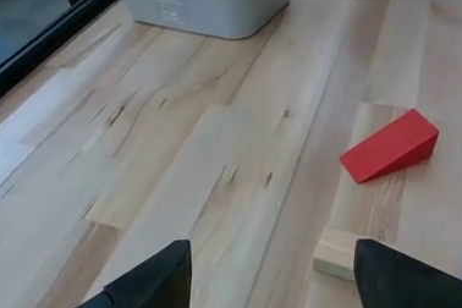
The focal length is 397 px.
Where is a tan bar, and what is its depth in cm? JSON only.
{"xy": [335, 257], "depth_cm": 22.8}
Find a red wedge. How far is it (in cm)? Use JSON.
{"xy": [388, 147], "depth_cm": 28.2}
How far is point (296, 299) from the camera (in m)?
0.229
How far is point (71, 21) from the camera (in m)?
0.494
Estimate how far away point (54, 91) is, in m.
0.411
